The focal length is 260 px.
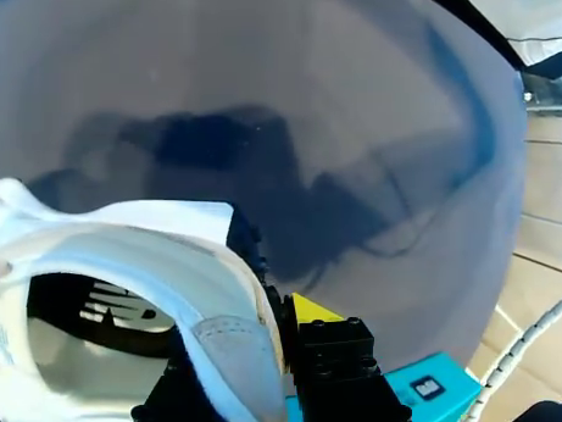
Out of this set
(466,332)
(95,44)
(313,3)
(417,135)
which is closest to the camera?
(95,44)

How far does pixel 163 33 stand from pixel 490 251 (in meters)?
0.638

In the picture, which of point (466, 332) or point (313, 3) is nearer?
point (313, 3)

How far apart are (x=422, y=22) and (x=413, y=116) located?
0.166 m

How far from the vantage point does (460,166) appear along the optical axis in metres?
0.321

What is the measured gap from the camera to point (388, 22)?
0.251 metres

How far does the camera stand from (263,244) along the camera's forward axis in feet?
0.848

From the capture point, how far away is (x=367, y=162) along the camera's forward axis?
274mm

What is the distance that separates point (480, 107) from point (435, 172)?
0.607ft

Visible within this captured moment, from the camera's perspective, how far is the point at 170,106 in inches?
8.29

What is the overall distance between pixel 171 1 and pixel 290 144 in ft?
0.676

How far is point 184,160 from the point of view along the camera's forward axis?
224 mm

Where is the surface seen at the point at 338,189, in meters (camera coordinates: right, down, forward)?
(0.061, -0.022, 0.270)

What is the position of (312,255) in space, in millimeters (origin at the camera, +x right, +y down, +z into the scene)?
(34, 48, 276)

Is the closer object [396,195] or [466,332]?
[396,195]

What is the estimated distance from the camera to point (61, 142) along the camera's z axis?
0.183m

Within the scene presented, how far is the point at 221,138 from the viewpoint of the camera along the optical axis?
22.9 cm

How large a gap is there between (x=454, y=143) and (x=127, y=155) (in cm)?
41.8

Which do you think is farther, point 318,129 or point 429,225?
point 429,225

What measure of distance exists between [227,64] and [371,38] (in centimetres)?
18.0

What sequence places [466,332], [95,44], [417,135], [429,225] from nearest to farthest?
1. [95,44]
2. [417,135]
3. [429,225]
4. [466,332]

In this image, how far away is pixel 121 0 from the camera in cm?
16.7

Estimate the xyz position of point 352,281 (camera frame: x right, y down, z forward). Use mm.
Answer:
(87, 86, 297)
